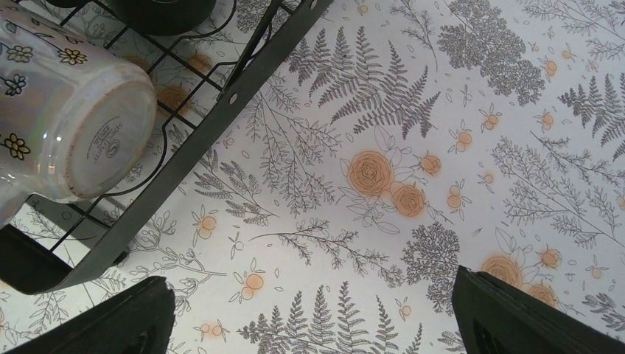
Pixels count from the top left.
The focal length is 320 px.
Question: If the mug at (79, 95) must end up exactly halfway across the photo, which way does it travel, right or left?
Answer: right

Question: Should an alarm that triggers when the mug at (79, 95) is left of the gripper in the camera view stay silent?
Answer: no

